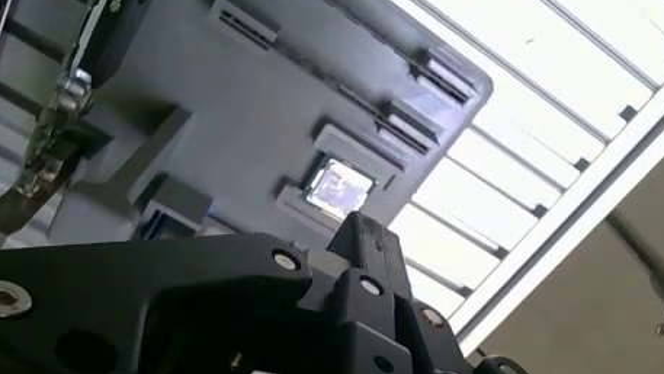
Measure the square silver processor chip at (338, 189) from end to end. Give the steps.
Real span ≈ 3.6 cm
Endpoints: (314, 175), (362, 203)
Apparent span = √((362 − 314)² + (203 − 175)²) = 56 px
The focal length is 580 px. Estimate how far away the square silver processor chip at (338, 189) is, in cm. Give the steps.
Depth = focal length × real span / apparent span = 580 × 3.6 / 56 = 37.3 cm
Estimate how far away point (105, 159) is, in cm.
36.1
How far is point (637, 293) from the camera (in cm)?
138.7
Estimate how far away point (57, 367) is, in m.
0.065
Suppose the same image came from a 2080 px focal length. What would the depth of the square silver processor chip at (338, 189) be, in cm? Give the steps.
Depth = focal length × real span / apparent span = 2080 × 3.6 / 56 = 133.7 cm
